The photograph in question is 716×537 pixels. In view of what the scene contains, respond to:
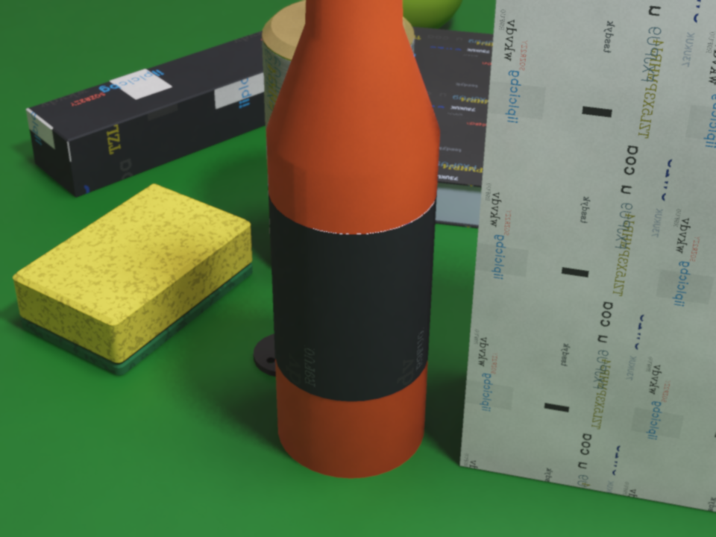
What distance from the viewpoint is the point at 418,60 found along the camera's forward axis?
2.374ft

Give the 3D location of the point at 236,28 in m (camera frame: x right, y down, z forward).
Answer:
(-0.080, -0.158, 0.816)

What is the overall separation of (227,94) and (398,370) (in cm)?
27.3

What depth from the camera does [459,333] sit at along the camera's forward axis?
557 mm

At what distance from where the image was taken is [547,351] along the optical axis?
445 millimetres

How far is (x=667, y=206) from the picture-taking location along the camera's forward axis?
1.312 feet

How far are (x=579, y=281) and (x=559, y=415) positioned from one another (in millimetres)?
62

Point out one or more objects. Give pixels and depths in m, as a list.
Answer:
- box (150,116): 0.653 m

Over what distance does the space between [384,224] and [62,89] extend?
15.31 inches

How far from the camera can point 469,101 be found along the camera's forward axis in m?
0.682

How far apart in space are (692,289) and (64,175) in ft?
1.167

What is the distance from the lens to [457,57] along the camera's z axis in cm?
72.6

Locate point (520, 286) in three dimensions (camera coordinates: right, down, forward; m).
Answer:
(0.057, 0.006, 0.432)

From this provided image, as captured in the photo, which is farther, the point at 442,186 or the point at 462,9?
the point at 462,9

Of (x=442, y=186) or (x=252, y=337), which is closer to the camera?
(x=252, y=337)

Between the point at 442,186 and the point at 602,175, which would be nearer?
the point at 602,175

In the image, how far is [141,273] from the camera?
541 mm

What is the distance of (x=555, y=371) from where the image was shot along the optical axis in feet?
1.476
